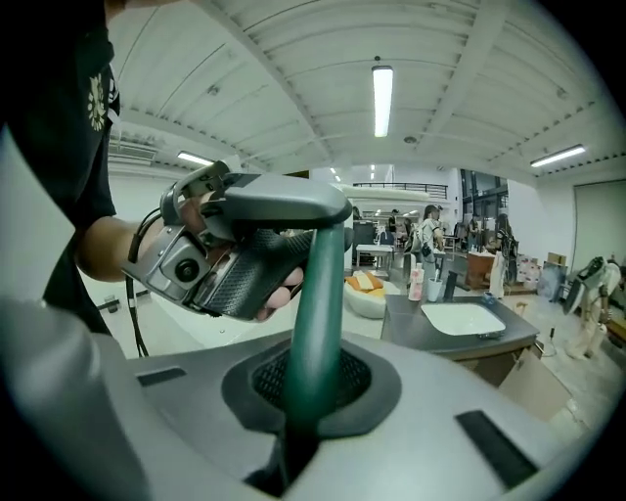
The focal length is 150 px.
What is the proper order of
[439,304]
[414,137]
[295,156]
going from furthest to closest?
[295,156]
[414,137]
[439,304]

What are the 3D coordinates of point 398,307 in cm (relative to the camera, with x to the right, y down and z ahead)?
(43.9, 27.6, 69.4)

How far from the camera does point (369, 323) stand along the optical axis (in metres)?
1.733

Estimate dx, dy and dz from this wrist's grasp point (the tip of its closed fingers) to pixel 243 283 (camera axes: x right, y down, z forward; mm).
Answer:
(-48, -31, -1)

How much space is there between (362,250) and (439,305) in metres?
2.241

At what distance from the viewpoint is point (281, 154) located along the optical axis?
2.945 m

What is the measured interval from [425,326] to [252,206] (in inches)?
29.67

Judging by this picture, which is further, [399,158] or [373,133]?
[399,158]

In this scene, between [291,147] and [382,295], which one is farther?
[291,147]

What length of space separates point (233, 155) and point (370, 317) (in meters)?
3.835

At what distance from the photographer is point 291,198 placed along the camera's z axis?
96mm

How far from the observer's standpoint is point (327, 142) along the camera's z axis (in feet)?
8.258

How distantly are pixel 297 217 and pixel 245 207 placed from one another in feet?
0.127

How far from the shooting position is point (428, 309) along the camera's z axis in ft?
2.085

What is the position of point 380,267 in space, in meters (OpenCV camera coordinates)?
(1.600, 0.306, 3.460)

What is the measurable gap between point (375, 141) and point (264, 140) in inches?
84.46

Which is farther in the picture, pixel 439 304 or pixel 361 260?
pixel 361 260

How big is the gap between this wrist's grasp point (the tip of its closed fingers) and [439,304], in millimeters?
930

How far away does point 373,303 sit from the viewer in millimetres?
1780

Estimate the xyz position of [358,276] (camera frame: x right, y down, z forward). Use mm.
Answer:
(712, 349, 2355)

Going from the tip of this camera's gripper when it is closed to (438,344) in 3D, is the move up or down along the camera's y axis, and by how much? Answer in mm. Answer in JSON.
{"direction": "down", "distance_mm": 275}

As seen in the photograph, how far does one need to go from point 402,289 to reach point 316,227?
316.7 cm

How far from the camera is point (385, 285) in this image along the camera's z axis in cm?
233.9

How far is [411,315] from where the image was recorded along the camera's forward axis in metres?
0.613

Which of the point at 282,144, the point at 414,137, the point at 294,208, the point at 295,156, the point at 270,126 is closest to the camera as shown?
the point at 294,208

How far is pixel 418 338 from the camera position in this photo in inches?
17.99

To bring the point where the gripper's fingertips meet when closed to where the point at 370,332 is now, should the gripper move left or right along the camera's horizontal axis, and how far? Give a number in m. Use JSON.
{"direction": "right", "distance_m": 0.656}
